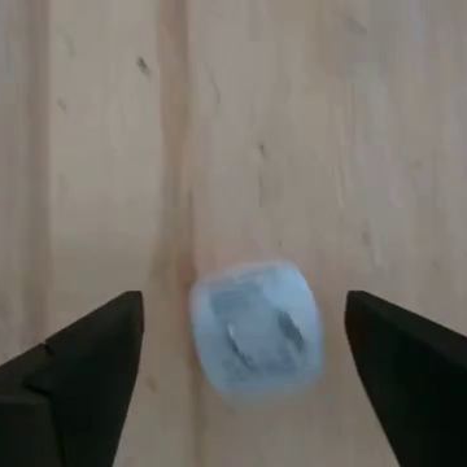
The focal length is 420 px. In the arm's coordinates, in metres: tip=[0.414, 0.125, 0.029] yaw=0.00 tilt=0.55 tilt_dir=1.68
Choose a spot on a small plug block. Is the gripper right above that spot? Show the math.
Small plug block: pixel (254, 323)
Spot straight below the gripper: (243, 307)
Error right in the picture ~ 0.002 m
Error up in the picture ~ -0.004 m
Picture right, in the arm's axes = (cos(yaw), sin(yaw)) = (cos(0.00), sin(0.00)) = (1.000, 0.000)
Picture up, in the arm's axes = (-sin(yaw), cos(yaw)) = (0.000, 1.000)
Move = error right * picture right + error up * picture up = 0.002 * (1.000, 0.000) + (-0.004) * (0.000, 1.000) = (0.002, -0.004) m
Target = tip + move = (0.414, 0.125) + (0.002, -0.004) = (0.416, 0.121) m
Length of the move = sqrt(0.002**2 + (-0.004)**2) = 0.004 m
Lined up (within 0.02 m)? 0.004 < 0.02, so yes
